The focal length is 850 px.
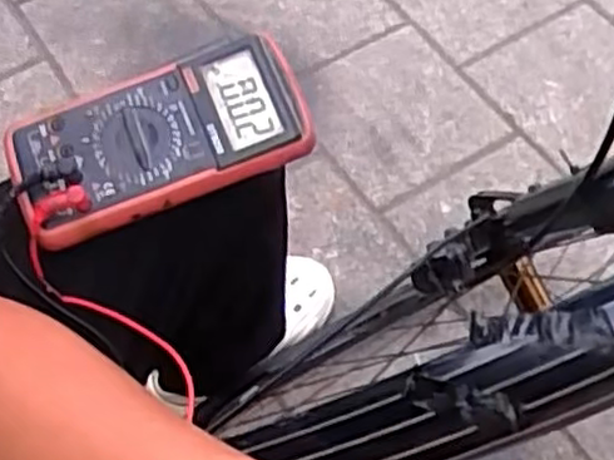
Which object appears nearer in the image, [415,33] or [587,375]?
[587,375]

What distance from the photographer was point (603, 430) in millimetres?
1007

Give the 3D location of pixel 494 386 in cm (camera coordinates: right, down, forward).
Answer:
(8.2, 6.9, 39.1)

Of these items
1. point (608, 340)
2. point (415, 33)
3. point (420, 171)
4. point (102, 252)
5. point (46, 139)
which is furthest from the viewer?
point (415, 33)

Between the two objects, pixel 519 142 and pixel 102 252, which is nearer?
pixel 102 252

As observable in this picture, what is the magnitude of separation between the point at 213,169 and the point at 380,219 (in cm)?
63.9

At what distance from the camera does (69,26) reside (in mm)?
1265

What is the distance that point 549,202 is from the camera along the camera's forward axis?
57.3 cm

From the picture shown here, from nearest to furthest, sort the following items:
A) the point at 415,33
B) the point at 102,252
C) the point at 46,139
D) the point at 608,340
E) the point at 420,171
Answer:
the point at 608,340 → the point at 46,139 → the point at 102,252 → the point at 420,171 → the point at 415,33

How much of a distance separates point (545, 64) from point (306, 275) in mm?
520

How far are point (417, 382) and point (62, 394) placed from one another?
16.8cm

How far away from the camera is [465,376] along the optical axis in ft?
1.297

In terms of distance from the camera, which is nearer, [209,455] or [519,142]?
[209,455]

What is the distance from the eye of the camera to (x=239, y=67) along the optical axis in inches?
20.91

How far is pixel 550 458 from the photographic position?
1010mm

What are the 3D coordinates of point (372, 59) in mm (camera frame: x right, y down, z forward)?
(96, -252, 1268)

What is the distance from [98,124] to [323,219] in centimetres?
62.7

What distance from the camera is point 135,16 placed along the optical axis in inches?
50.20

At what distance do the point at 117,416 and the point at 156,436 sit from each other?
0.068 feet

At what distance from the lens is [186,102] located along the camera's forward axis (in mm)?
527

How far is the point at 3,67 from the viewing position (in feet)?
4.014

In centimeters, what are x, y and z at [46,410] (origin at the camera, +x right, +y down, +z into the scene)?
(-12.2, 8.5, 39.3)

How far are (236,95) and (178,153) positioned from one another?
0.171 ft
